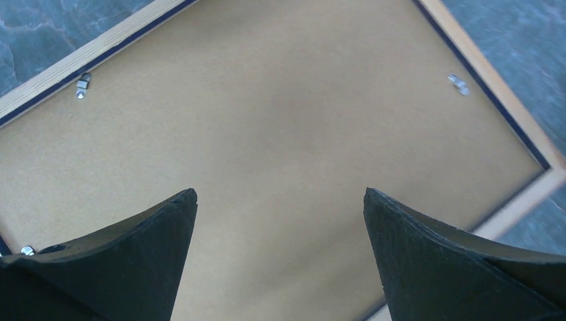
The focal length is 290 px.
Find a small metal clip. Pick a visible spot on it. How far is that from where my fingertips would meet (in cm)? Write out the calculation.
Where the fingertips would meet: at (279, 194), depth ≈ 14.9 cm
Small metal clip: at (458, 83), depth ≈ 26.3 cm
Forward = object depth - fingertip depth = 26.3 - 14.9 = 11.4 cm
Right of the fingertips ≈ 16.4 cm
Down from the fingertips ≈ -8.9 cm
Straight-line distance = √(forward² + right² + down²) = √(11.4² + 16.4² + (-8.9)²) = 21.9 cm
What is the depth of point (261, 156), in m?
0.246
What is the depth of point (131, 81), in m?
0.249
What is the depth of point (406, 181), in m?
0.251
